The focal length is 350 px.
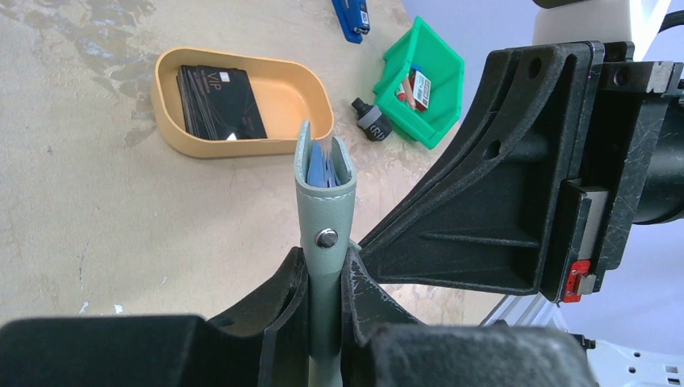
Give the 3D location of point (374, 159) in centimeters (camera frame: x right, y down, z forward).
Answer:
(4.0, -5.4, 50.2)

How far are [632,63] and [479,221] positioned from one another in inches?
2.98

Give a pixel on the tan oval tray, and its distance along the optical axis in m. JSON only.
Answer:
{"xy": [242, 147], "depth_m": 0.344}

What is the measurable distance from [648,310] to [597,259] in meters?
0.627

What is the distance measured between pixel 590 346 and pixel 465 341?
45.6 centimetres

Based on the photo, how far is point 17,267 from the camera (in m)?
0.241

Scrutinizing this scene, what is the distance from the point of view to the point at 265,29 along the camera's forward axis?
1.494ft

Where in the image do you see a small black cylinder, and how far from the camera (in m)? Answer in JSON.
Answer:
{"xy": [369, 122], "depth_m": 0.482}

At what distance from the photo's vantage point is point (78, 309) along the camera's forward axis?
9.96 inches

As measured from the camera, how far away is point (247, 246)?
1.137ft

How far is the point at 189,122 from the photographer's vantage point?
0.330 meters

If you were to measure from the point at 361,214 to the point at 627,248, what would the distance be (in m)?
0.470

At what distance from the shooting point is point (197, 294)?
30.4cm

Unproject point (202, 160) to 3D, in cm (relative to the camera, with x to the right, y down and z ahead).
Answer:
(-14.5, -3.6, 34.6)

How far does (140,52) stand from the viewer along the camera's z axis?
13.54 inches

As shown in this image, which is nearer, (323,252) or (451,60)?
(323,252)

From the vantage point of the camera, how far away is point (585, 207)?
0.127 m

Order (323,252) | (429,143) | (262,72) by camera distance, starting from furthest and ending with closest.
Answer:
(429,143), (262,72), (323,252)

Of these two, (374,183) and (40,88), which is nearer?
(40,88)
